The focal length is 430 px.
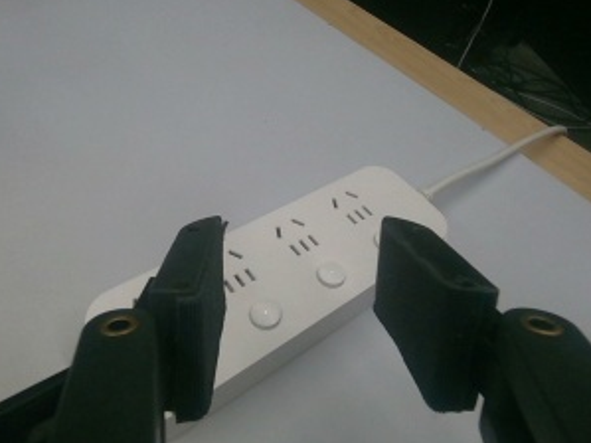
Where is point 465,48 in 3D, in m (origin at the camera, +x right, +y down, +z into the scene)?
(0.710, -0.730, 1.881)

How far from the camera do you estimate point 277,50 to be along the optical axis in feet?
1.373

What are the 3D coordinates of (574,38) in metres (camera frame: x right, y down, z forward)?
(1.053, -0.696, 1.736)

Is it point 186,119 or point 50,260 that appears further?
point 186,119

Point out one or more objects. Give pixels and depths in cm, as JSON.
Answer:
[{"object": "power strip", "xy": [279, 283], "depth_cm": 21.5}]

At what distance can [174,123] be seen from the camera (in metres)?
0.327

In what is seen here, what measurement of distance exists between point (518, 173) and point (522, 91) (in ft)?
5.853

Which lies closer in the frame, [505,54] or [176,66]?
[176,66]

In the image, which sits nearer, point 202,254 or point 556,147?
point 202,254

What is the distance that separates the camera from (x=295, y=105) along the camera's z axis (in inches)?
14.40

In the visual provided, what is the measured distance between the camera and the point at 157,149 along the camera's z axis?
305mm

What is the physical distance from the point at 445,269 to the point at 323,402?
15.8 cm

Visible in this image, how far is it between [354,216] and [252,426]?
0.409 feet

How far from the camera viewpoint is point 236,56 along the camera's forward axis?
40.1cm

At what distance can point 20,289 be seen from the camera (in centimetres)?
21.9

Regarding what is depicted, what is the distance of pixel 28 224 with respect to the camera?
246 millimetres

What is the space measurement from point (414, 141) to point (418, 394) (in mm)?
206

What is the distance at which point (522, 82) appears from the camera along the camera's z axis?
1.933m
